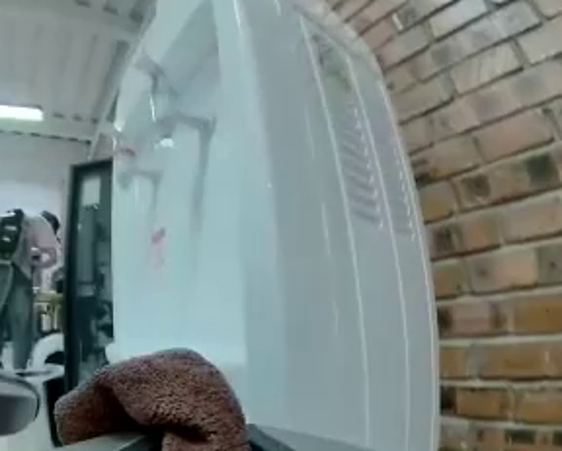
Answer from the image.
### Pick the nearer of the point at (309, 360) and the point at (465, 362).
A. the point at (309, 360)
B. the point at (465, 362)
A. the point at (309, 360)

### Pick the nearer of the point at (383, 325) and the point at (147, 297).
A. the point at (383, 325)
B. the point at (147, 297)
A. the point at (383, 325)

### Pick the nearer of the point at (291, 69) and the point at (367, 166).
A. the point at (367, 166)
B. the point at (291, 69)
B. the point at (291, 69)

### quick q: the point at (258, 141) under 7 centimetres from the cam?
A. No
B. Yes
A. No

### Length of the straight line joining the point at (291, 69) and the point at (465, 362)?
A. 26.2 centimetres
B. 46.0 centimetres
C. 15.0 centimetres
B. 46.0 centimetres

